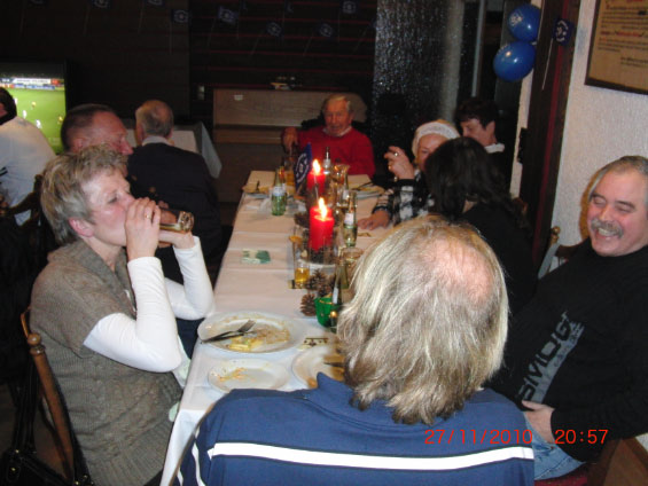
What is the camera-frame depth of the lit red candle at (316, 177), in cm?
315.0
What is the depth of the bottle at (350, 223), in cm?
252.1
